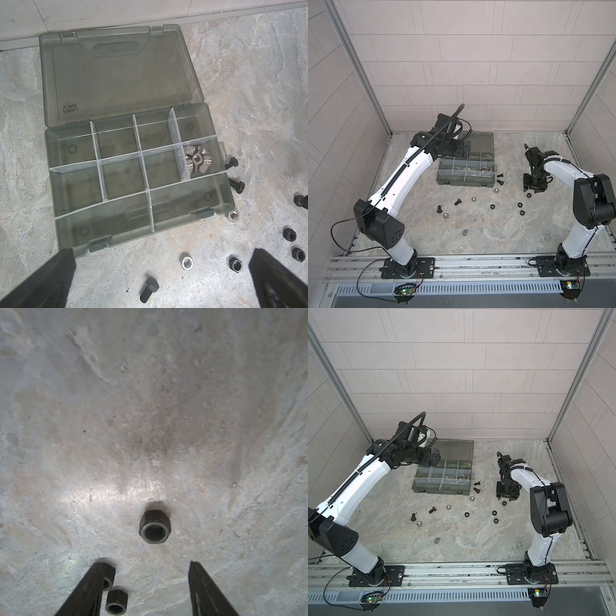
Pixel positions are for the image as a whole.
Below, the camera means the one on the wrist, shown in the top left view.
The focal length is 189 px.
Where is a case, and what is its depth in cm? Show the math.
Location: (124, 227)
Endpoints: (128, 28), (152, 233)
Apparent size = sqrt((152 - 128)^2 + (233 - 28)^2) = 206 px
Physical size ≈ 40.9 cm
Distance = focal length * physical size / apparent size = 189 * 40.9 / 206 = 37.5 cm
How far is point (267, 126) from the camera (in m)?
0.446
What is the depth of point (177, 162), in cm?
38.1
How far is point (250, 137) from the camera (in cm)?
43.2
